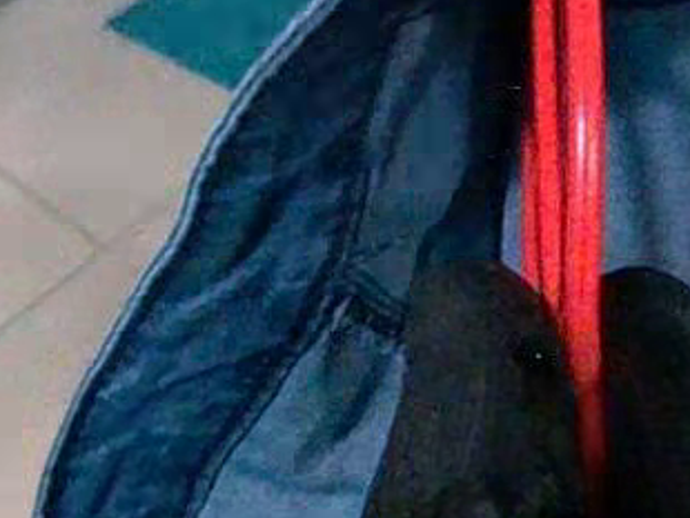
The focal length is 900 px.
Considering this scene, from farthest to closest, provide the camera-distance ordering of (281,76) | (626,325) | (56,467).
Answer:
(56,467) → (281,76) → (626,325)

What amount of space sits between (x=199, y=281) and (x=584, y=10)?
0.229 ft

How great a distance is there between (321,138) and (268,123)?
0.010 metres

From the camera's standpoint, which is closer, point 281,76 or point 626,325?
point 626,325

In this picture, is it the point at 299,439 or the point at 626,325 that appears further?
the point at 299,439

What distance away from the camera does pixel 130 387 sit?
0.141 meters

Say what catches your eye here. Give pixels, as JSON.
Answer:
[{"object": "red hanger", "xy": [573, 136]}]

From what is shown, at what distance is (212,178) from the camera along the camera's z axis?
113mm

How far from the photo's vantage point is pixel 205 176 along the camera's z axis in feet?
0.368

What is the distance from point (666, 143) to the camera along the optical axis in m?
0.120

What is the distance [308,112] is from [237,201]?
0.61 inches

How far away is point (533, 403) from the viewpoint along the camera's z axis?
0.219 ft

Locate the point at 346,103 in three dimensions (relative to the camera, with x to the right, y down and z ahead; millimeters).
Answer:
(0, -20, 116)

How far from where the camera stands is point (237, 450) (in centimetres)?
16.2

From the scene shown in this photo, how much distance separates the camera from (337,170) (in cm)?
12.5

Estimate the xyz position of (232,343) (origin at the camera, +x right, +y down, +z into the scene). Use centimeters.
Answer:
(-1.7, 1.3, 14.2)

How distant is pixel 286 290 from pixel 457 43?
4.5cm

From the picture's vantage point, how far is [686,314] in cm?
7.6
